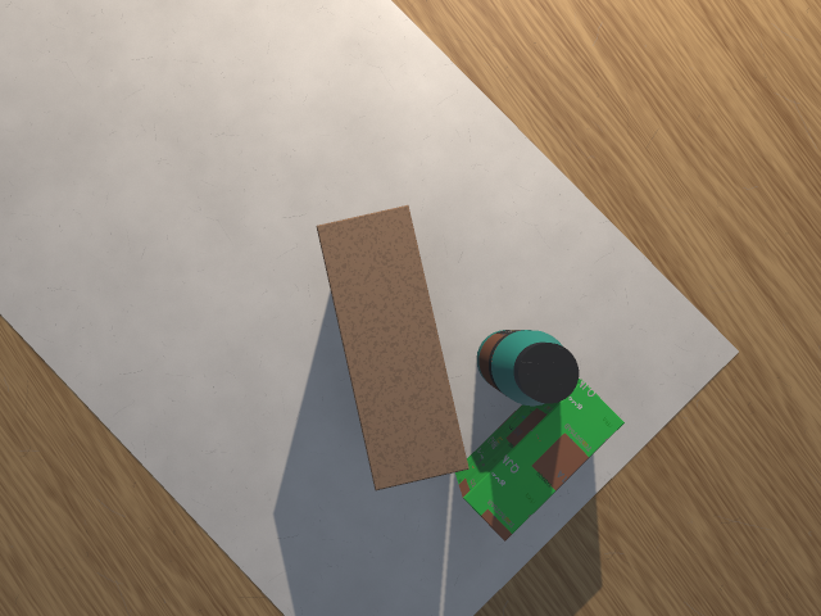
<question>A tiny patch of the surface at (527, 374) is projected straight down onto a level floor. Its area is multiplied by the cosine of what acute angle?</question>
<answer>0 degrees</answer>
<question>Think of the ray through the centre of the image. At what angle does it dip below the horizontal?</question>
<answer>88 degrees</answer>
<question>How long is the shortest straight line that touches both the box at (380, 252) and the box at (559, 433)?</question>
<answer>1.9 cm</answer>
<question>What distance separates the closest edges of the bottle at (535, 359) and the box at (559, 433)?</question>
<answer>0.9 cm</answer>
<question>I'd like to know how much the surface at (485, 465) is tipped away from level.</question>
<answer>90 degrees</answer>
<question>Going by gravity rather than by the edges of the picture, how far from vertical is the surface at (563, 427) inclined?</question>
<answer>90 degrees</answer>
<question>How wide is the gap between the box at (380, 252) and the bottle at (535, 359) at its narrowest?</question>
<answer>2.7 cm</answer>
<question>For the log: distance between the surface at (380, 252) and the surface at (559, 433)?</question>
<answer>15.2 cm</answer>
